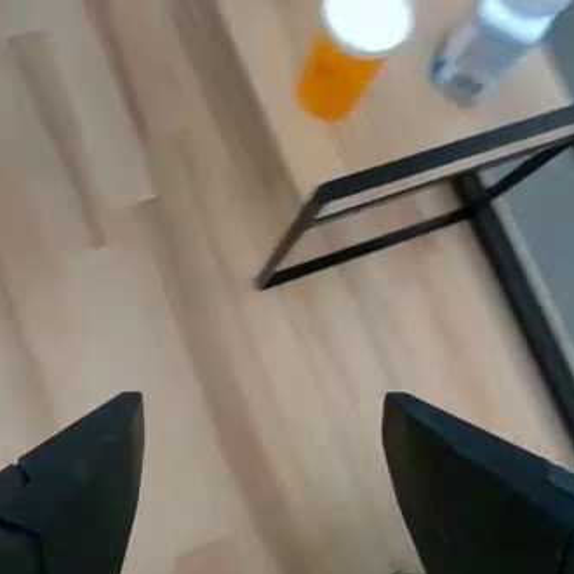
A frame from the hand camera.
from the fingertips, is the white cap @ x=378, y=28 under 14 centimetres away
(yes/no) No
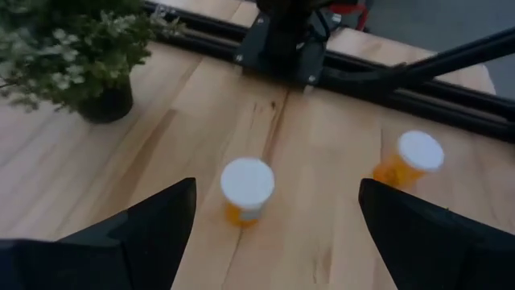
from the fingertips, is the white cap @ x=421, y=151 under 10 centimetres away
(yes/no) No
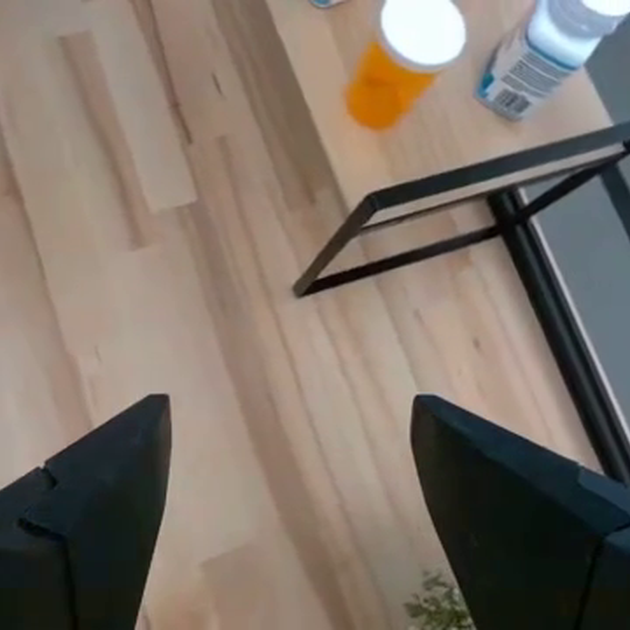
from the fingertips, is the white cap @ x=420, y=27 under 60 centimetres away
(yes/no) Yes
